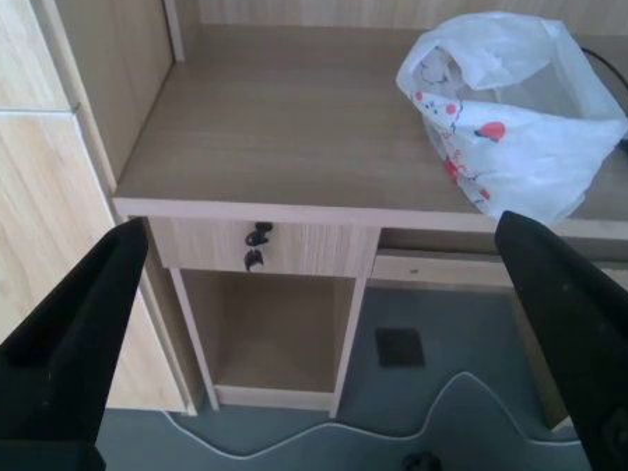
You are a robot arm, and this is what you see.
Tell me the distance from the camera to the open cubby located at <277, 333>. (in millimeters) 944mm
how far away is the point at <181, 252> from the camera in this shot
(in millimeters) 551mm
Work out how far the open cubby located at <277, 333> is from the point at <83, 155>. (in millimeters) 599mm
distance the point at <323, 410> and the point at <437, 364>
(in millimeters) 272mm
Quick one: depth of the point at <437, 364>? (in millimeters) 1028mm
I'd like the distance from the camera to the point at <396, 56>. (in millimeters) 702mm
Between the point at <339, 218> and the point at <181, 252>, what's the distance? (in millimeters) 199mm
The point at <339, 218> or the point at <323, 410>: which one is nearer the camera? the point at <339, 218>
